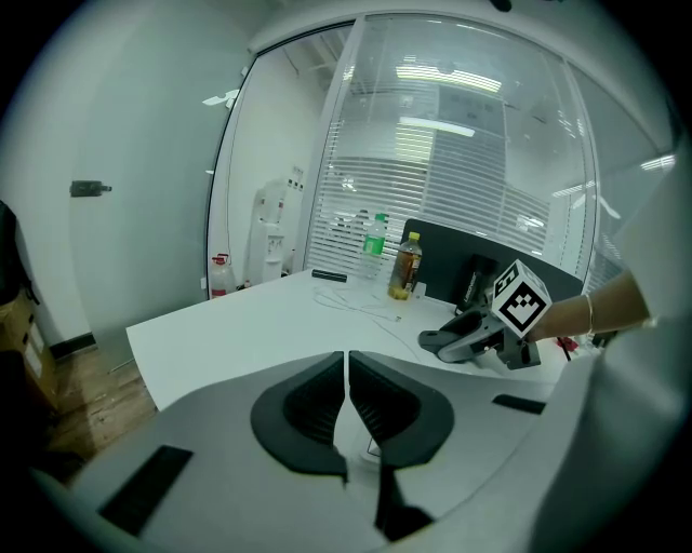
Operator: Which has the lower depth value, the point at (464, 147) or the point at (269, 240)?
Robot: the point at (464, 147)
Operator: i need the depth for the point at (336, 244)
Robot: roughly 25.6 in
Operator: How far away from the viewer does the point at (217, 187) sit?
Robot: roughly 45.4 in
Operator: Guess how far the point at (226, 351) is from the lens.
Robot: roughly 6.8 in
Operator: Depth estimate for the point at (390, 205), please.
Robot: roughly 22.1 in
Operator: Report the depth value at the point at (398, 137).
Robot: roughly 19.9 in
